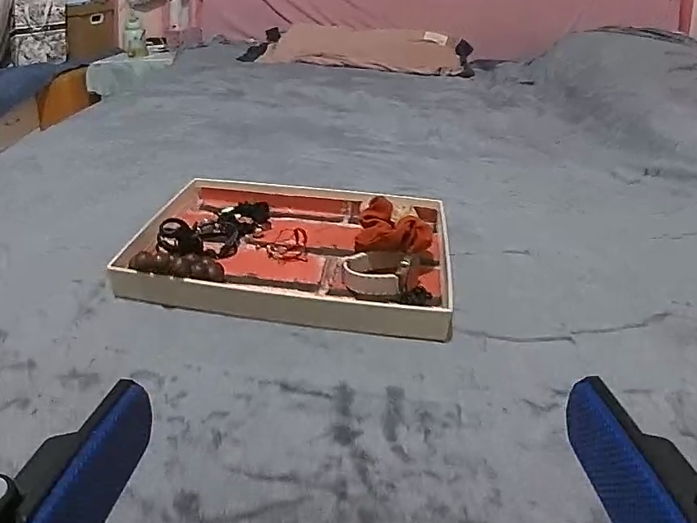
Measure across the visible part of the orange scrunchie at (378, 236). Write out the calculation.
Physical size ≈ 7.4 cm
Opposite edges: (360, 223), (429, 226)
Size in pixels = √((429 − 360)² + (226 − 223)²) = 69 px
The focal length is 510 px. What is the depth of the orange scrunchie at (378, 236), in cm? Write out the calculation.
Distance = focal length × physical size / size in pixels = 510 × 7.4 / 69 = 54.7 cm
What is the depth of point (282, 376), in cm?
39.5
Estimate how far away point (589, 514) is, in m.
0.283
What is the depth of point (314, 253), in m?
0.571
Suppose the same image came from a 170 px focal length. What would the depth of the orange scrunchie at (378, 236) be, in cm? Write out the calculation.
Distance = focal length × physical size / size in pixels = 170 × 7.4 / 69 = 18.2 cm
